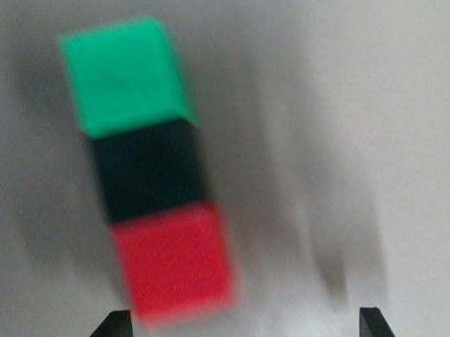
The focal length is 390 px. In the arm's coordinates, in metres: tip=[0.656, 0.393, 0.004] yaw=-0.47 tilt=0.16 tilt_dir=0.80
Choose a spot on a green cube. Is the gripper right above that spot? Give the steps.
Green cube: at (127, 75)
Spot straight below the gripper: (246, 309)
Offset right in the image ≈ -0.040 m
Offset up in the image ≈ 0.092 m
Image right, in the arm's axes = (cos(yaw), sin(yaw)) = (cos(-0.47), sin(-0.47)) = (0.892, -0.453)
Image up, in the arm's axes = (-sin(yaw), cos(yaw)) = (0.453, 0.892)
Move = offset right × image right + offset up × image up = -0.040 × (0.892, -0.453) + 0.092 × (0.453, 0.892) = (0.006, 0.100) m
New position = tip + move = (0.656, 0.393) + (0.006, 0.100) = (0.662, 0.493) m
Distance to move = √(0.006² + 0.100²) = 0.100 m
Lined up (within 0.02 m)? 0.100 ≥ 0.02, so no
